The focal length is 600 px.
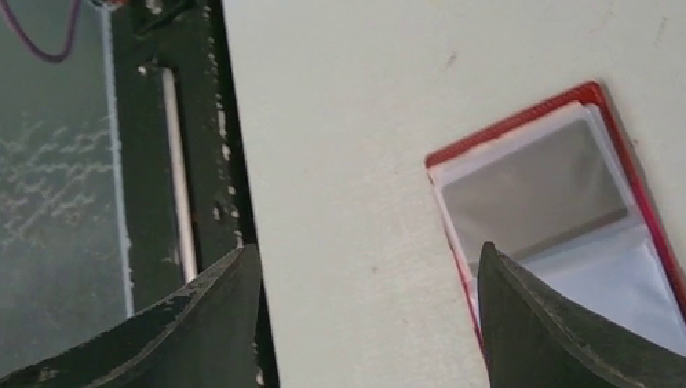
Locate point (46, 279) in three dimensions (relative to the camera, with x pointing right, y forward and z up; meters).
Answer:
(-0.270, 0.553, -0.079)

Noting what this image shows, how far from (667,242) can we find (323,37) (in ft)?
0.832

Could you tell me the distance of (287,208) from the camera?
1.340ft

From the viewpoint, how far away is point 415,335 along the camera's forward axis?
341 mm

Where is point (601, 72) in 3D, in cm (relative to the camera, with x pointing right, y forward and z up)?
(13.4, 30.1, 6.3)

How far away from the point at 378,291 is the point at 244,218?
0.406 feet

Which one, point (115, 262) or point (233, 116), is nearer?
point (233, 116)

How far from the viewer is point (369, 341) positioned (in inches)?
14.05

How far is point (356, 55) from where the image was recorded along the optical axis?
15.45 inches

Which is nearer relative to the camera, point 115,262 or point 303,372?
point 303,372

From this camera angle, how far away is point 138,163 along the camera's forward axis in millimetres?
498

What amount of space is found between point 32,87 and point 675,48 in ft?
1.920

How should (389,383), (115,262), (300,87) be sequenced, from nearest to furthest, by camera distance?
1. (389,383)
2. (300,87)
3. (115,262)

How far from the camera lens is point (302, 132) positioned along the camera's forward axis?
410 millimetres

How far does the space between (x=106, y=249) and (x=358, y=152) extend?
25.3cm

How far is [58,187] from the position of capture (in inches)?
22.17

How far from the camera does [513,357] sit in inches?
4.36

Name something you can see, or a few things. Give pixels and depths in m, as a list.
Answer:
- holder [555, 209]: 0.293 m
